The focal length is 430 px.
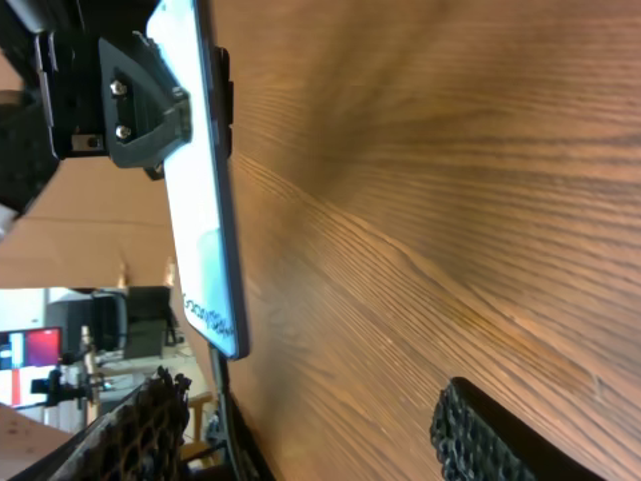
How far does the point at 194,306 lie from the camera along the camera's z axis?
8.48 inches

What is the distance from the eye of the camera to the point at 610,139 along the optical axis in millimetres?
235

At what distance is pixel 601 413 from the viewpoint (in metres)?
0.236

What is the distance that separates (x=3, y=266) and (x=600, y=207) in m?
0.978

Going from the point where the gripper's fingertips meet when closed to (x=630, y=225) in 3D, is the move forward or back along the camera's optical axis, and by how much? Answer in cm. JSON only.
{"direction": "forward", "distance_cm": 13.1}

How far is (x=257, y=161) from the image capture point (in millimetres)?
627

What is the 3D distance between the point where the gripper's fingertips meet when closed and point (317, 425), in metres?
0.418

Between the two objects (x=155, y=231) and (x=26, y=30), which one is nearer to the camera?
(x=26, y=30)

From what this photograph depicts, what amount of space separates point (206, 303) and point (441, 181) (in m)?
0.214

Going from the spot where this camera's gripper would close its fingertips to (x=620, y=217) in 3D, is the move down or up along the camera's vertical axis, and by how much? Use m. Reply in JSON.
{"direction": "up", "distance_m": 0.047}

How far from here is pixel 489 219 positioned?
11.74 inches

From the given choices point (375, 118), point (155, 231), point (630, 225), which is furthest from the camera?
point (155, 231)

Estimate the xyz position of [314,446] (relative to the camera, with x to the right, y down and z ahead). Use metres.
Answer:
(-0.007, 0.228, 0.478)

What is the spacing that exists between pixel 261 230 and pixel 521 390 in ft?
1.353

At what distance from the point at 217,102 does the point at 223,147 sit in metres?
0.017

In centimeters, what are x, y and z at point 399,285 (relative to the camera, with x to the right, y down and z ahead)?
(6.8, 3.8, 37.1)

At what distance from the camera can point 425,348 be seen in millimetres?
346

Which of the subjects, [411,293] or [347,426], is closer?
[411,293]

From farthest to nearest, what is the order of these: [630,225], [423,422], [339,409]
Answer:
[339,409] → [423,422] → [630,225]

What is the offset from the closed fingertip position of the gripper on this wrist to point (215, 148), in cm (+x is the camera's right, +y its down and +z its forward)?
(-4.1, -7.0, 7.4)

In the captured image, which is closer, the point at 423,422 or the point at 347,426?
the point at 423,422

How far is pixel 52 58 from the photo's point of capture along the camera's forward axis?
0.680 ft

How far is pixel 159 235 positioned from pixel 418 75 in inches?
30.63

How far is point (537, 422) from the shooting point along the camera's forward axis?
0.872 feet

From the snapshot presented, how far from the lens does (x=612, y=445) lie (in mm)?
231

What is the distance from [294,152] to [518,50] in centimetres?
29.9

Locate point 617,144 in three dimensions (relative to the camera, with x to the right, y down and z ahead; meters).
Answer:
(0.161, -0.052, 0.232)
